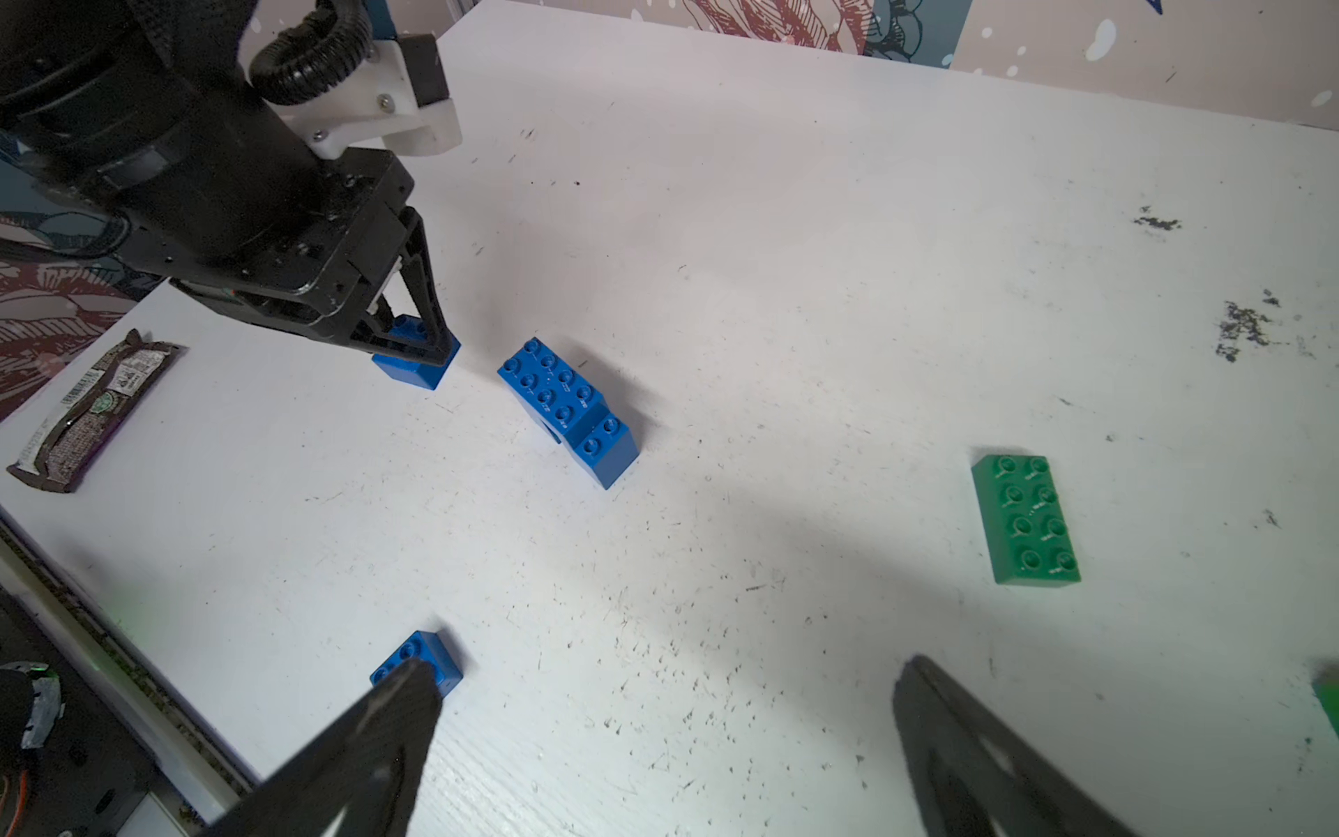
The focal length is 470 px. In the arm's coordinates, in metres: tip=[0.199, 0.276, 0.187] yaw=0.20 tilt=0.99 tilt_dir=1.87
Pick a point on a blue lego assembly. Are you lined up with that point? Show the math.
Blue lego assembly: at (565, 405)
Where the gripper would land if lowered straight down: (716, 693)
Offset right in the picture ≈ -0.076 m
Offset up in the picture ≈ 0.133 m
Picture right, in the arm's axes = (cos(yaw), sin(yaw)) = (cos(0.20), sin(0.20)) = (0.980, 0.199)
Picture up, in the arm's axes = (-sin(yaw), cos(yaw)) = (-0.199, 0.980)
Move = offset right × picture right + offset up × picture up = -0.076 × (0.980, 0.199) + 0.133 × (-0.199, 0.980) = (-0.101, 0.115) m
New position = tip + move = (0.199, 0.276) + (-0.101, 0.115) = (0.098, 0.391) m
Length of the move = √((-0.101)² + 0.115²) = 0.153 m
Lined up (within 0.02 m)? 0.153 ≥ 0.02, so no
